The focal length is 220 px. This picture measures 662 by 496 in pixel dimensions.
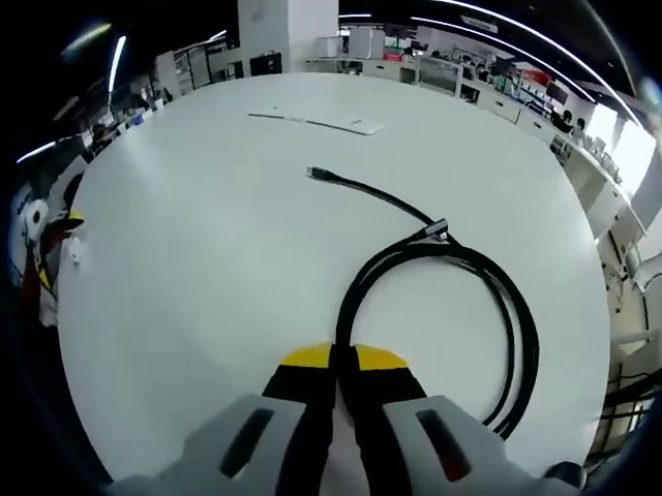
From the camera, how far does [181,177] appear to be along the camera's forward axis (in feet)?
0.804

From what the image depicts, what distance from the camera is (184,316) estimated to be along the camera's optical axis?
5.09 inches

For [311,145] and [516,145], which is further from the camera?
[516,145]

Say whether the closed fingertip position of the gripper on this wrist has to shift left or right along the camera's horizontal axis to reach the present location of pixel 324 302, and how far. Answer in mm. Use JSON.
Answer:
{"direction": "left", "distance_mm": 23}

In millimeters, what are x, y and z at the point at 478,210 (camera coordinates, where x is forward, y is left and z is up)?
(196, -143, 45)

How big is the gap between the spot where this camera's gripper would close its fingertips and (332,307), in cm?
2.9

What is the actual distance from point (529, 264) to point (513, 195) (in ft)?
0.379

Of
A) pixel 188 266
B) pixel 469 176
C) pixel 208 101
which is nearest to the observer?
pixel 188 266

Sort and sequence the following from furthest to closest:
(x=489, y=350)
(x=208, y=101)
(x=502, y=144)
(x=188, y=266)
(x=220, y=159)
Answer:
(x=208, y=101)
(x=502, y=144)
(x=220, y=159)
(x=188, y=266)
(x=489, y=350)

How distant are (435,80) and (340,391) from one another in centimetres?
215.9

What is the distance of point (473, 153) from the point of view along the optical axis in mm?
279

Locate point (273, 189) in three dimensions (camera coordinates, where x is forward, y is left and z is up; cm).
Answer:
(21.1, 7.0, 6.5)

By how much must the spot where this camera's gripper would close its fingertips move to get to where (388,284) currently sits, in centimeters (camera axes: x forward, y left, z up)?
(2.1, -2.0, 3.4)

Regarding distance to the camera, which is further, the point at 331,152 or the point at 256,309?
the point at 331,152

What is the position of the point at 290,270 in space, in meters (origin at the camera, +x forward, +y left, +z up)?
(0.155, 0.037, -0.012)

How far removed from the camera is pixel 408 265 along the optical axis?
0.158 m

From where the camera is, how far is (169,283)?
5.70 inches

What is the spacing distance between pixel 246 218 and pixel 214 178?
106 millimetres

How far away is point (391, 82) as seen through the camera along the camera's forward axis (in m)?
0.636

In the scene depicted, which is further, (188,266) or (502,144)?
(502,144)

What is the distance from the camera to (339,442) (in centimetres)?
8.8

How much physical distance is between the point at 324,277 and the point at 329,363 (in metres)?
0.069

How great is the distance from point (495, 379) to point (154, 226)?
1.156 ft

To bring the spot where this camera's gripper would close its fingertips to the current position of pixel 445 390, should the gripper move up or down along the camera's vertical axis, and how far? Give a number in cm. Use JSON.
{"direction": "down", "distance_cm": 2.7}

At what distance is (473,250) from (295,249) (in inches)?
5.63

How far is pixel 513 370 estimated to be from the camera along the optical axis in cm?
10.3

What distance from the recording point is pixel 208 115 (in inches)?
17.47
